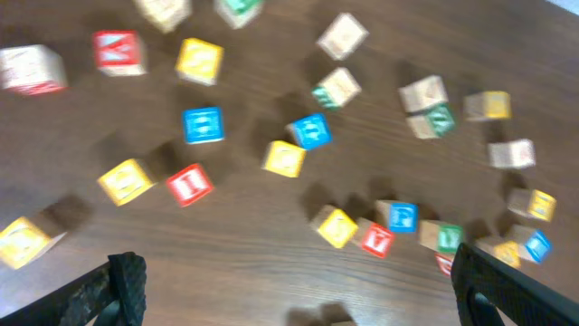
Query: Seen from the camera, which is farther off, point x=454, y=224 or point x=265, y=140?
Result: point x=454, y=224
Query: What depth does the camera see point x=528, y=18 at? Report lengths in cm. No need to be exact. Don't use digits.
Result: forty centimetres
Query: Does point x=477, y=273 lie farther from the camera than point x=152, y=44? (Y/N)
Result: N
